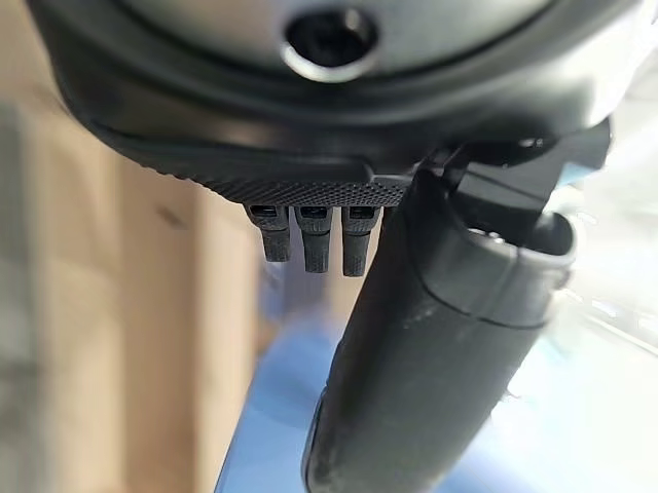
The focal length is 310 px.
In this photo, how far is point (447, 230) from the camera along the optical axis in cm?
6.0

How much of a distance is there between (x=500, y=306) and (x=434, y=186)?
27mm

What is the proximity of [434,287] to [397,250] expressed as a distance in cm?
1.2

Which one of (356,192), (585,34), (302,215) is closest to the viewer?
(585,34)

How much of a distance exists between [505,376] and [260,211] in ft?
0.34

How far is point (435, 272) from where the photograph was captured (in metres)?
0.06

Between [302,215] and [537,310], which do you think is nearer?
[537,310]

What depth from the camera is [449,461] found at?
0.09 m

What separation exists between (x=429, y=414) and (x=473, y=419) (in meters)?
0.01

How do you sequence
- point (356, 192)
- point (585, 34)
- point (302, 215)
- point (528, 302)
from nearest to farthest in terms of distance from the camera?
point (585, 34), point (528, 302), point (356, 192), point (302, 215)

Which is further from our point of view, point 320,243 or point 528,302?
point 320,243

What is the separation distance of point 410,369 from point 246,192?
0.07 meters

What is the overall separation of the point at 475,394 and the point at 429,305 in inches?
1.08

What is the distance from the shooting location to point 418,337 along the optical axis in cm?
7.0

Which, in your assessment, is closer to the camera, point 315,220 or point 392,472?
point 392,472

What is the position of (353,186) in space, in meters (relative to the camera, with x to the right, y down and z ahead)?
(0.003, -0.019, 0.083)

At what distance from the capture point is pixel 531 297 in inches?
2.36

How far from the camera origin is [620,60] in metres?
0.04

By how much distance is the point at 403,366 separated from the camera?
0.07 metres

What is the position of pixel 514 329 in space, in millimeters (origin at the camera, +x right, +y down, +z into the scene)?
(35, 14, 64)

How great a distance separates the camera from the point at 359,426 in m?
0.09

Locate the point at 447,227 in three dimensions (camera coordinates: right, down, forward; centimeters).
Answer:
(2.0, -0.6, 5.9)

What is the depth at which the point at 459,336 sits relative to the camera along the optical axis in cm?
6.7
